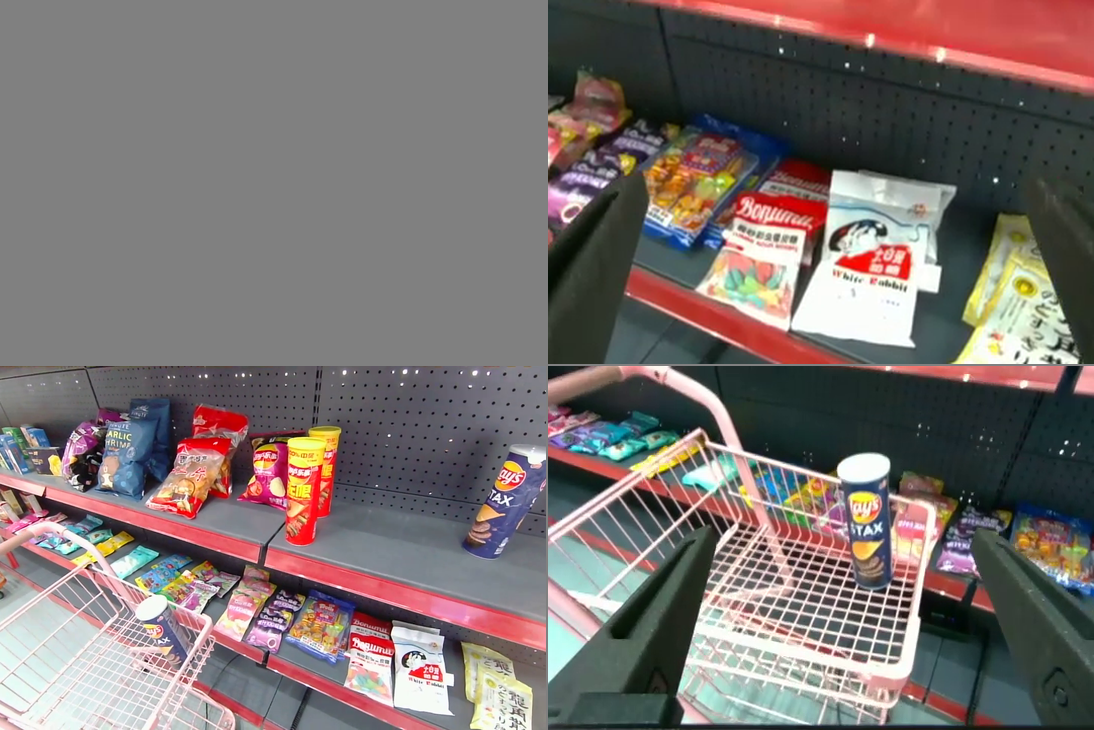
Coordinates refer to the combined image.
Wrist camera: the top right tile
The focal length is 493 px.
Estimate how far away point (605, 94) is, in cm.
90.2
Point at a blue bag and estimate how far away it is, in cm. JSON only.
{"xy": [699, 182], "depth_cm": 70.1}
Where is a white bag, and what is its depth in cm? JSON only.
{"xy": [875, 260], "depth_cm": 58.2}
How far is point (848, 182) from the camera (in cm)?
64.4
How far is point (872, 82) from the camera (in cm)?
63.8
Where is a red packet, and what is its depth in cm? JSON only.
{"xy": [764, 242], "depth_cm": 61.2}
